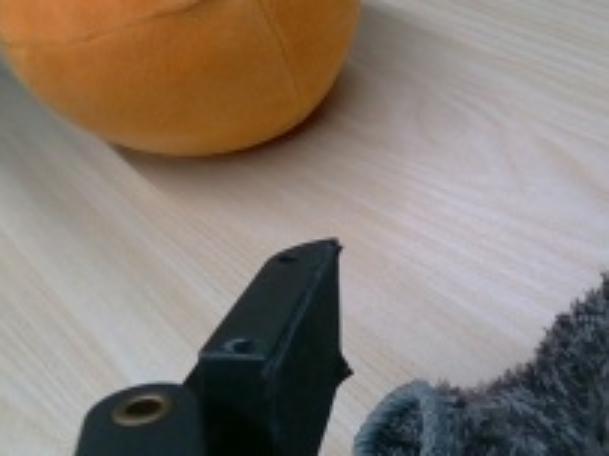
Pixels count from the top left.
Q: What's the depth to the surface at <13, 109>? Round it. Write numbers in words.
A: thirty-five centimetres
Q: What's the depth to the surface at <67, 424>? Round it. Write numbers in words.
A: twenty-one centimetres
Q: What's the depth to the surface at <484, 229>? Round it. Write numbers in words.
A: twenty centimetres
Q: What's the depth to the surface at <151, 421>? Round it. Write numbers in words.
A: seven centimetres
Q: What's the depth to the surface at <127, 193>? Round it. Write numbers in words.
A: twenty-eight centimetres
